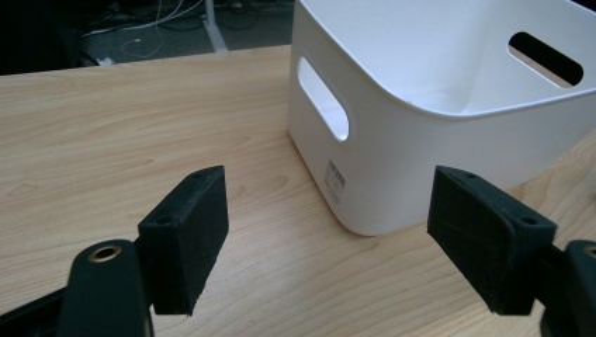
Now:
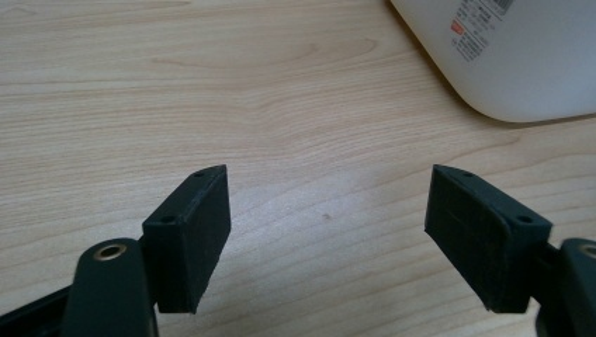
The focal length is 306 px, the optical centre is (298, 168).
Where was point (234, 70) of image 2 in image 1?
hidden
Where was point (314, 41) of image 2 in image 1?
[243, 183]
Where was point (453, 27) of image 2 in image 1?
[325, 181]
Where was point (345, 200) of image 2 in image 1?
[264, 308]
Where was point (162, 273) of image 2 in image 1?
on the gripper
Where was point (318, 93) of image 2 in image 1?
[246, 227]
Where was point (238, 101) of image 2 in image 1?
hidden
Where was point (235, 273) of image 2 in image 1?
out of view
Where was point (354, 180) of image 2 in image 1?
[270, 292]
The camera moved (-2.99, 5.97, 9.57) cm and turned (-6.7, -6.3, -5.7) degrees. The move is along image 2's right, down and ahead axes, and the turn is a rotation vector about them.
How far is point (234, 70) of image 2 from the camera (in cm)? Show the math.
Match in image 1: hidden, so can't triangulate
Estimated depth ≈ 17.8 cm
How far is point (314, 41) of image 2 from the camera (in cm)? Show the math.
Match in image 1: (243, 183)
Lens distortion: small
Corrected for the turn = (243, 183) rotated by (6.7, 6.3, 5.7) degrees = (278, 143)
Disparity in y = 143 − 41 = 102 px
Pixels from centre = 143 − 168 = -25 px
Depth = (focal length × move down − pixels from centre × move ahead) / disparity = (306 × 5.97 − (-25) × 9.57) / 102 = (1826.82 − (-239.25)) / 102 = 2066.07 / 102 = 20.3 cm
